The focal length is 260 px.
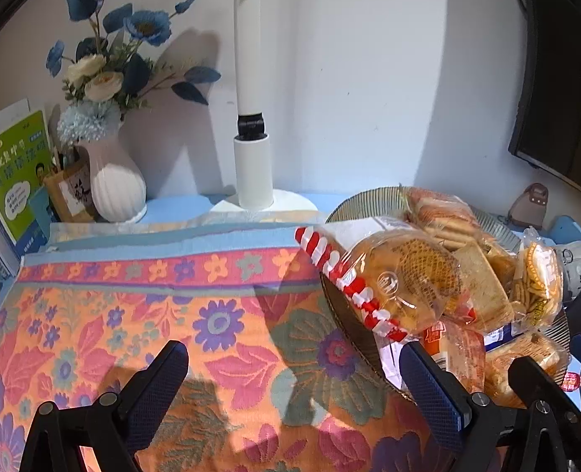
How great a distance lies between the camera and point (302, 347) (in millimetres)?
200

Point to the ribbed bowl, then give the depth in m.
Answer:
[366, 201], 0.257 m

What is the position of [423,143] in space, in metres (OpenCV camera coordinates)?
(0.208, -0.153, 0.350)

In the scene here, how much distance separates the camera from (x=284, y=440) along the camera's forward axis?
0.138 metres

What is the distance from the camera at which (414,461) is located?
0.115 metres

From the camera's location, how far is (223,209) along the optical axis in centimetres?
34.6

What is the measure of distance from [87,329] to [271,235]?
23.5 centimetres

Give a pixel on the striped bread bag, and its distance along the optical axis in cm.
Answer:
(389, 284), 12.2 cm

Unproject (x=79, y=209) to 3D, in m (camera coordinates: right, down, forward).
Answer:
(-0.369, -0.061, 0.337)

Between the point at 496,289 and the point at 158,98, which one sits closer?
the point at 496,289

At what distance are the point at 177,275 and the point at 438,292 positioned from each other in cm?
25.0

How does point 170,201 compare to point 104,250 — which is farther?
point 170,201

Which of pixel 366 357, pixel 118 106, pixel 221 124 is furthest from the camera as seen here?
pixel 221 124

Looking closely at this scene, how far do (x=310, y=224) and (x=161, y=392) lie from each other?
9.66 inches

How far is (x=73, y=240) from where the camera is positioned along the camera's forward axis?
1.012 ft

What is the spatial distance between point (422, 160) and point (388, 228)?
29.9cm

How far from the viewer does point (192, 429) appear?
0.456 ft

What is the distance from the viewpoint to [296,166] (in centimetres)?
38.8

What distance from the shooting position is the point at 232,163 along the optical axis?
0.388 metres

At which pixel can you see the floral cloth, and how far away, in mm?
[162, 309], 227 mm

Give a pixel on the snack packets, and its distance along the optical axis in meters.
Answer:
(410, 280), 0.129 meters
